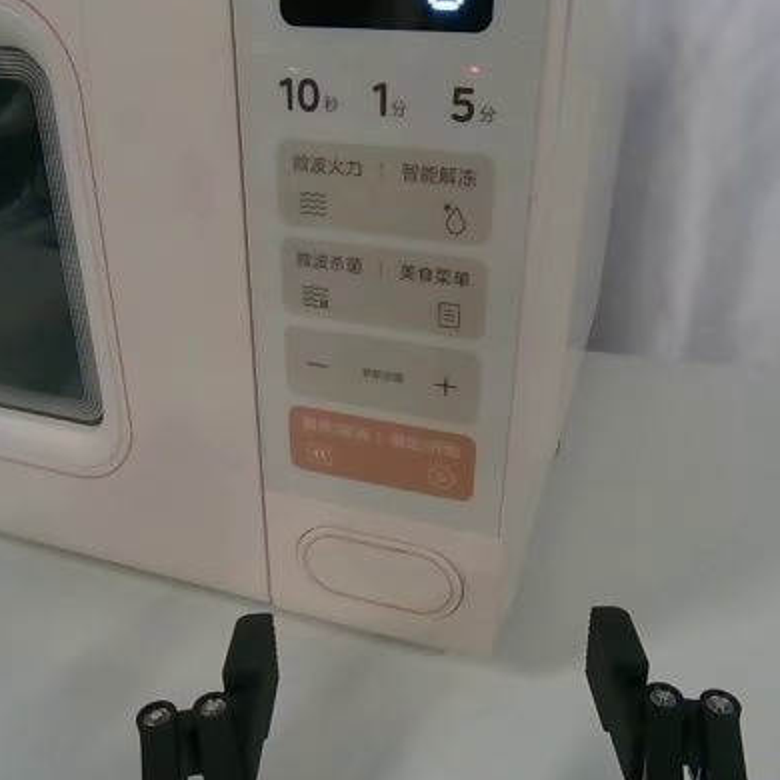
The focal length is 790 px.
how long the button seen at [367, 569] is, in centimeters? Maybe 6 centimeters.
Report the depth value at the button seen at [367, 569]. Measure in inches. That's 11 inches.
